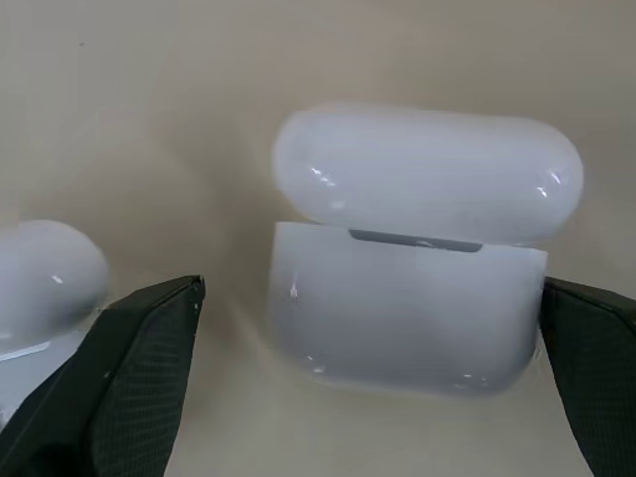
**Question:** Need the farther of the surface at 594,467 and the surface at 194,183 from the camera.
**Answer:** surface at 194,183

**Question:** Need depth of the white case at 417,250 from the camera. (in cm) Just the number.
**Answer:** 8.2

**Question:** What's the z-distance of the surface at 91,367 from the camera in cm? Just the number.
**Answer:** 6.5

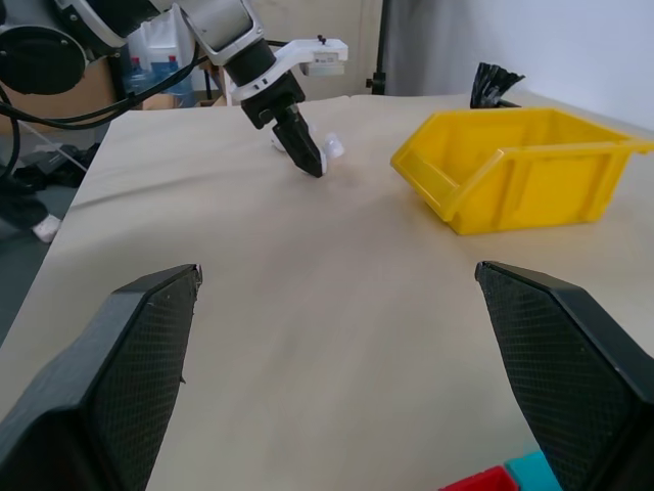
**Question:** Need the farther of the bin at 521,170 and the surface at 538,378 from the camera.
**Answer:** bin at 521,170

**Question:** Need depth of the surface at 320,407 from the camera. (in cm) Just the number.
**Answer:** 20.3

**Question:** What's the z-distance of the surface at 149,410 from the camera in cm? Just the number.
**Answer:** 7.0

